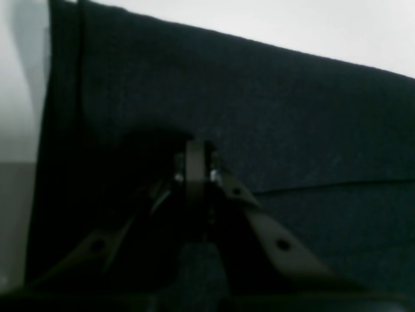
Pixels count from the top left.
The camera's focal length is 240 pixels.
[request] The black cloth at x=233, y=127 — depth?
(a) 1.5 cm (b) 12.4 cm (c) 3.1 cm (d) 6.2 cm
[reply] (b) 12.4 cm
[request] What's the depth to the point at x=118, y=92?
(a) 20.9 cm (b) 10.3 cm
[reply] (b) 10.3 cm
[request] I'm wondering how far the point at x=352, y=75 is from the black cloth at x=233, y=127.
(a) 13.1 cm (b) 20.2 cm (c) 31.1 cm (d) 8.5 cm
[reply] (d) 8.5 cm
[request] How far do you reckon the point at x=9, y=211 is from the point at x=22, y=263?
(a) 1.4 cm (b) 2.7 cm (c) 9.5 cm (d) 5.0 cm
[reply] (b) 2.7 cm
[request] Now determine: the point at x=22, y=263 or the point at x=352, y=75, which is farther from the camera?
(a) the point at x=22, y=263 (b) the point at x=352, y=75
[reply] (b) the point at x=352, y=75
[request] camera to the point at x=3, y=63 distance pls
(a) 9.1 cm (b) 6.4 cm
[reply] (a) 9.1 cm
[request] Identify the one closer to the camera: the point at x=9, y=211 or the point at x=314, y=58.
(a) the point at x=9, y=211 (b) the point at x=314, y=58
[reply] (a) the point at x=9, y=211
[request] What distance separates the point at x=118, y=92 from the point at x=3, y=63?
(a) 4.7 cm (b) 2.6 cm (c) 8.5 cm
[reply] (a) 4.7 cm
